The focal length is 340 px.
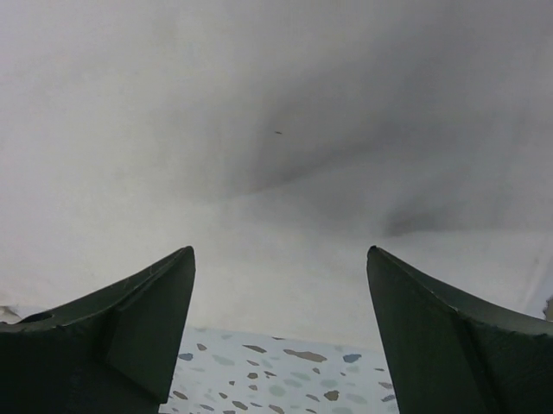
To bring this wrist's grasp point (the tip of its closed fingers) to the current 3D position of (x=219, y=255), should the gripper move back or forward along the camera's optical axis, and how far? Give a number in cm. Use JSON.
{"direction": "forward", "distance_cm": 5.1}

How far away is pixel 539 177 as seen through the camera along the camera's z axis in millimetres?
128

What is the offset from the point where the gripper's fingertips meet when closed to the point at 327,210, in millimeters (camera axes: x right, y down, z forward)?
(22, -19, 11)

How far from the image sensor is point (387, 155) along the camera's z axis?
0.137 m

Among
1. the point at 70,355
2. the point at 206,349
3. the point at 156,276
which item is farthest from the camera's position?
the point at 206,349

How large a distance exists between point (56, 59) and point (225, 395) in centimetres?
31.1

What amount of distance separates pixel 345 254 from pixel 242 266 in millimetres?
62

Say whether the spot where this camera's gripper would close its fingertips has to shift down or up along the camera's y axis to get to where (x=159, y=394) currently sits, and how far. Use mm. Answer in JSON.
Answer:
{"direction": "down", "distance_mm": 40}

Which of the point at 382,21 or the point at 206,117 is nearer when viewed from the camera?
the point at 382,21

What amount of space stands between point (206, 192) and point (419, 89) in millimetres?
107

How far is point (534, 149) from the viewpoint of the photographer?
122mm

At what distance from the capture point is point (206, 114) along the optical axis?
0.144 m

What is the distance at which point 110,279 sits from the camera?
0.806ft

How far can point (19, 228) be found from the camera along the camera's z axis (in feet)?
0.760

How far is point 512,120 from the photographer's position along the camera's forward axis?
118 millimetres

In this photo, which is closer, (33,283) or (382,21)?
(382,21)

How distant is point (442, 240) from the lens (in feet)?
0.512

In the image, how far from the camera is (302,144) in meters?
0.143

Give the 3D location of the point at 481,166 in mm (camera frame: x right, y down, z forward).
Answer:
(77, -18, 131)

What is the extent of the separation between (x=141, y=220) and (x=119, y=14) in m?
0.108

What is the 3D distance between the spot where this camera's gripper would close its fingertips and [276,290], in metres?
0.065

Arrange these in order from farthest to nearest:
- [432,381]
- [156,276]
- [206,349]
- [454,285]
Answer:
[206,349], [454,285], [156,276], [432,381]

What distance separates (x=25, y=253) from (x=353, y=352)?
0.821 feet

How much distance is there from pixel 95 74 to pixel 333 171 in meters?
0.110

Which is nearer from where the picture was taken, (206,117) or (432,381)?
(432,381)

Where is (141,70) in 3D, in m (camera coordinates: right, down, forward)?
(-0.058, -0.059, 0.139)

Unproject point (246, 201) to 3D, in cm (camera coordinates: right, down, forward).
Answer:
(-1.8, -0.5, 16.9)
